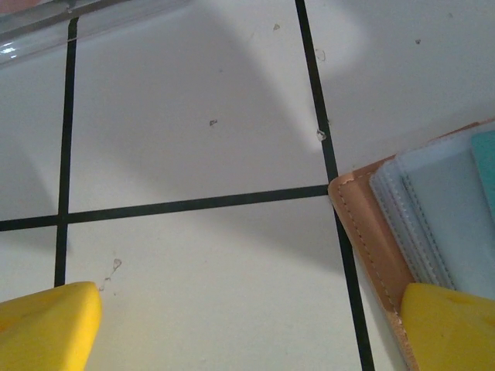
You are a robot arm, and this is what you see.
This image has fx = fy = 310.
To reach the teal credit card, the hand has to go right.
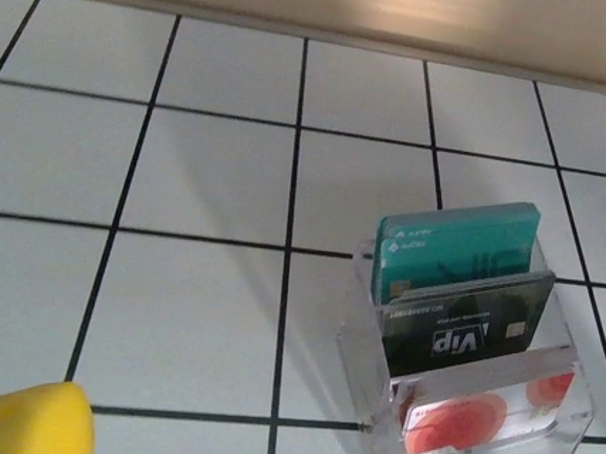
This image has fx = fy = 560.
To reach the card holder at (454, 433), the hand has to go right.
